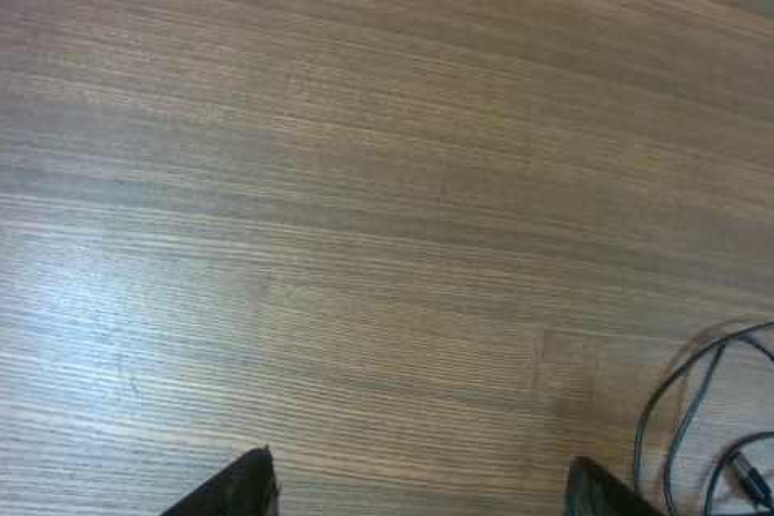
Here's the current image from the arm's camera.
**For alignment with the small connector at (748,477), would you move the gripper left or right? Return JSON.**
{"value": "right"}

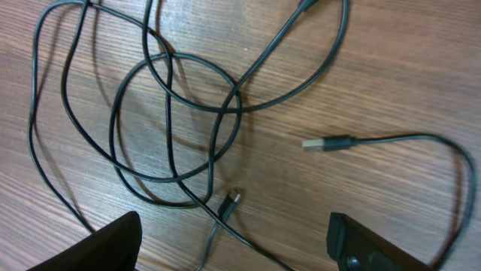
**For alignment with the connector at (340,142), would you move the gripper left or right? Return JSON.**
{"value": "right"}

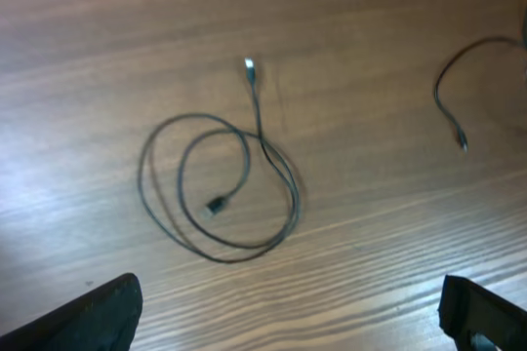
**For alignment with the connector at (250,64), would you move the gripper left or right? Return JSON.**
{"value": "left"}

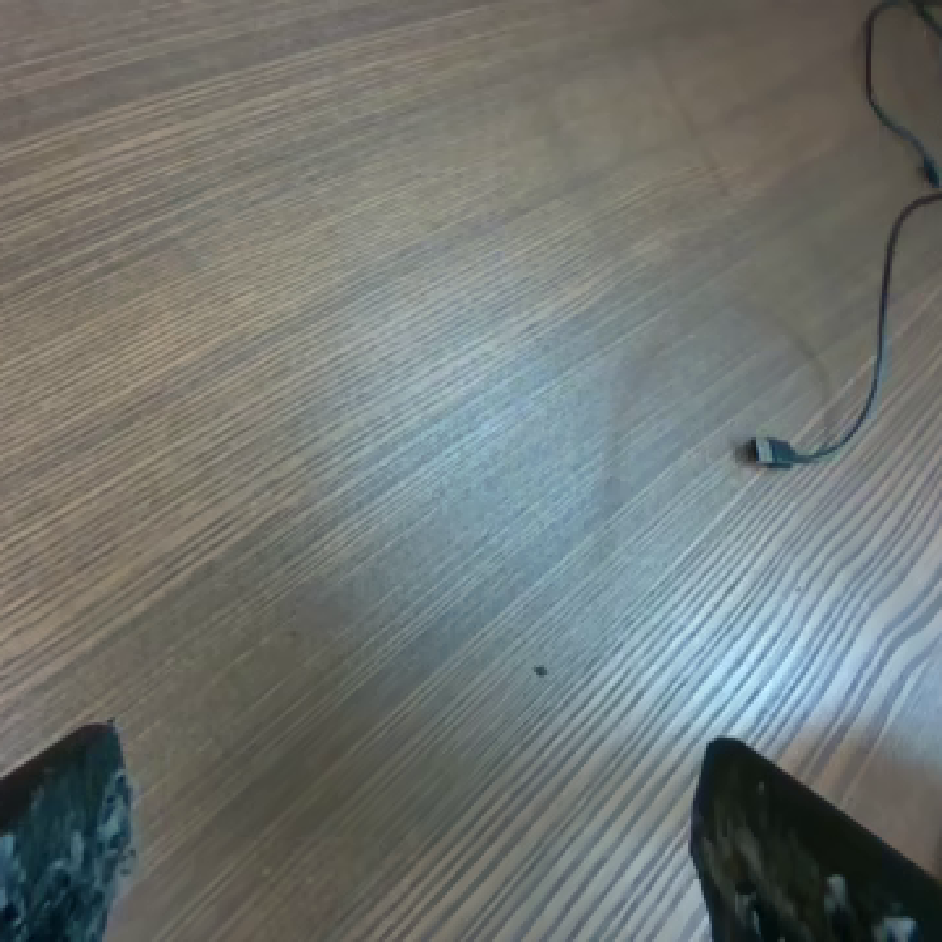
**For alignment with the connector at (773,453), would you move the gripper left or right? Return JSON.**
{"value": "right"}

